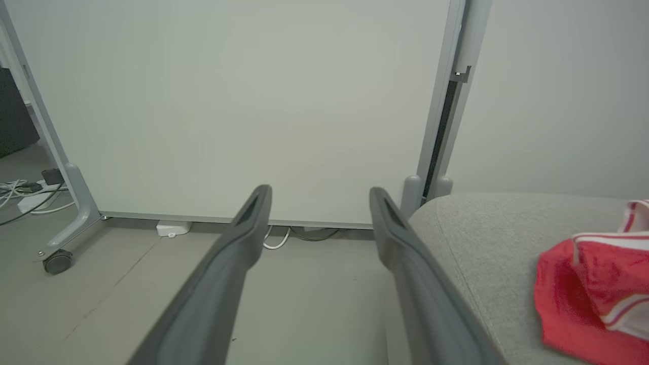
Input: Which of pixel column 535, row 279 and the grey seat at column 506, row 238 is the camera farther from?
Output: The grey seat at column 506, row 238.
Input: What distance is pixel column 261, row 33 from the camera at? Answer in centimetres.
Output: 49.7 centimetres.
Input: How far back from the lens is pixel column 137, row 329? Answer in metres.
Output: 0.515 metres.
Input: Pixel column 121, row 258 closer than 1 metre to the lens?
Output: Yes.
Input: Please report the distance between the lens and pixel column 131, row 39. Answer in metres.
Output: 0.515 metres.
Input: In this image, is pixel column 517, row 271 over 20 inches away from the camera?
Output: No.
